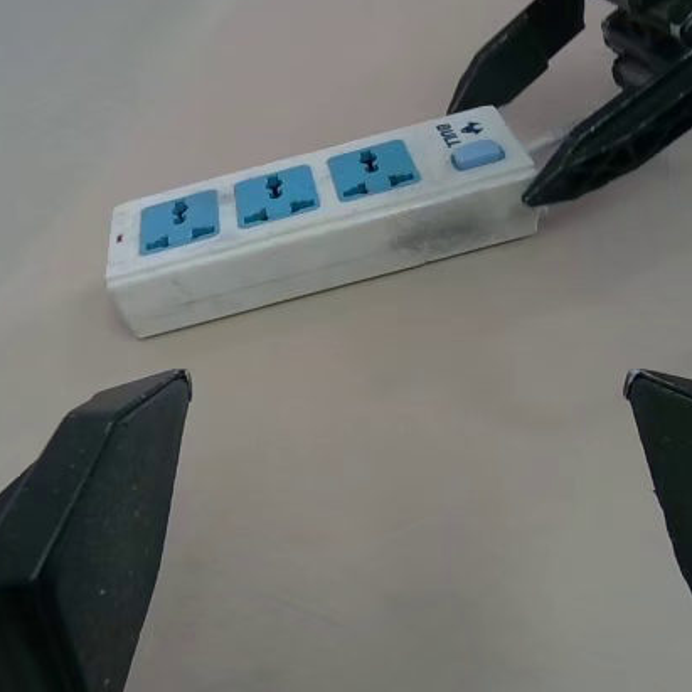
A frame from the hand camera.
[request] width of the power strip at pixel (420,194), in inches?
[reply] 2.3 in.
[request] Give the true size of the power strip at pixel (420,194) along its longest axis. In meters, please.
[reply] 0.170 m.
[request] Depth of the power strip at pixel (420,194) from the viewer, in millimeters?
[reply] 256 mm.
